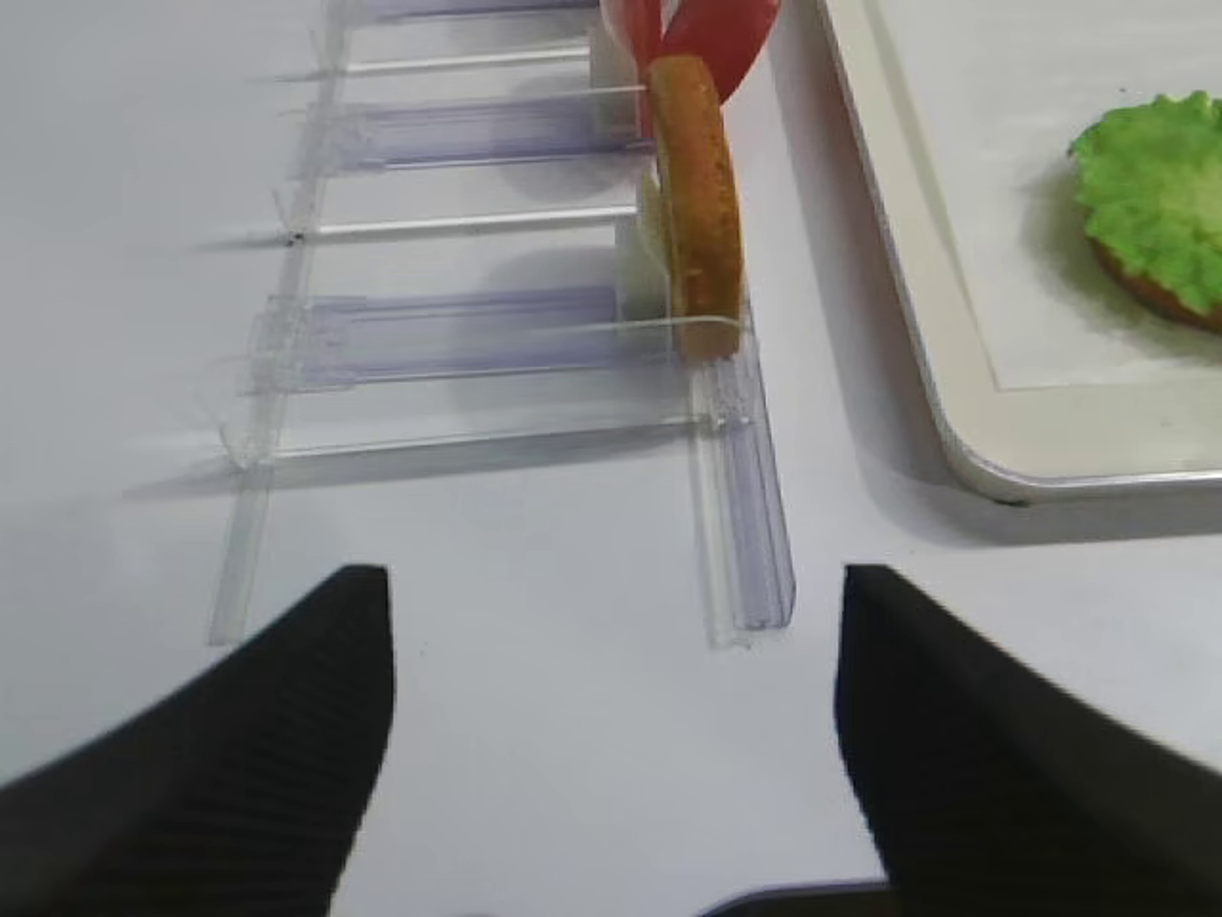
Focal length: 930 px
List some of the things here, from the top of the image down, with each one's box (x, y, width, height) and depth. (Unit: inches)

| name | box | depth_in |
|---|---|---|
| white tray | [823, 0, 399, 502] | 12.6 |
| clear acrylic rack | [210, 0, 584, 644] | 14.1 |
| brown burger patty | [647, 55, 98, 304] | 10.5 |
| green lettuce | [1071, 92, 151, 223] | 13.9 |
| brown burger patty | [1088, 239, 134, 93] | 13.2 |

